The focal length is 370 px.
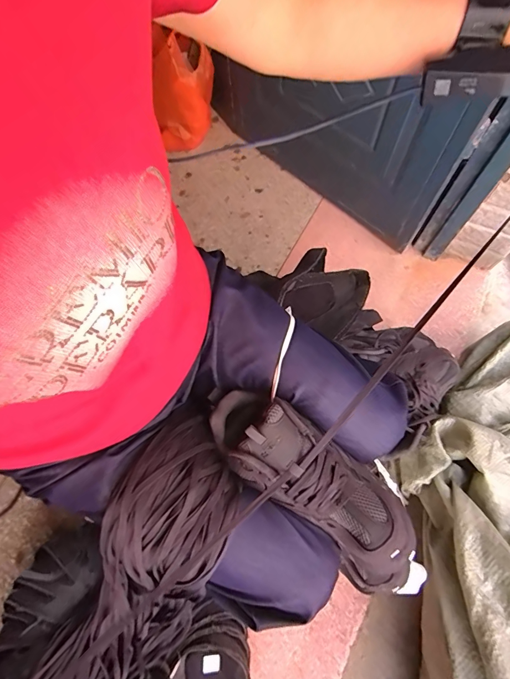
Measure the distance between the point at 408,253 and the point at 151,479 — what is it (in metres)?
0.895

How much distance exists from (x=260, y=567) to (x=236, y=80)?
1.117 m

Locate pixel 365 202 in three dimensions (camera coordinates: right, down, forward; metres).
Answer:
(0.283, -0.350, 0.943)

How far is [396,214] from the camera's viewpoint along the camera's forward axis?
2.872 feet

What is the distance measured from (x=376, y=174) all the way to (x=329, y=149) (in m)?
0.132

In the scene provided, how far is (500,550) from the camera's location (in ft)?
1.808

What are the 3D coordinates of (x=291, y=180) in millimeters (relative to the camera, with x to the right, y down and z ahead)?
(108, -475, 1098)

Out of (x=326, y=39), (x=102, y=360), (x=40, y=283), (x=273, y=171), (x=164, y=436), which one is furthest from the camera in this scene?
(x=273, y=171)

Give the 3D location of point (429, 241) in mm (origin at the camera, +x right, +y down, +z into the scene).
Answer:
(452, -253, 955)

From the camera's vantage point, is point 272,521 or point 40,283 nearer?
point 40,283

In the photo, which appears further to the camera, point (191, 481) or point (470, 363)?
point (470, 363)

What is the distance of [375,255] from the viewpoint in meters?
1.010

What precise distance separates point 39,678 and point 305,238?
103.3 cm

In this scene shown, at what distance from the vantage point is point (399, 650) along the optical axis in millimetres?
727

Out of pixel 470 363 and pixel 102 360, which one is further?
pixel 470 363

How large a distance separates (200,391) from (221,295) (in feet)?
0.455

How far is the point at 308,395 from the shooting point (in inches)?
16.77

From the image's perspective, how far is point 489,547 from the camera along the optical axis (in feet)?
1.833

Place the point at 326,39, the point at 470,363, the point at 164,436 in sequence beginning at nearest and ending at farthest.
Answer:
1. the point at 326,39
2. the point at 164,436
3. the point at 470,363

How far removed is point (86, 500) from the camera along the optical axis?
1.280 ft

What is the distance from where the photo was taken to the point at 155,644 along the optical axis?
0.547m

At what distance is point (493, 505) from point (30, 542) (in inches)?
36.11

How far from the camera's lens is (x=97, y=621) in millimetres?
536
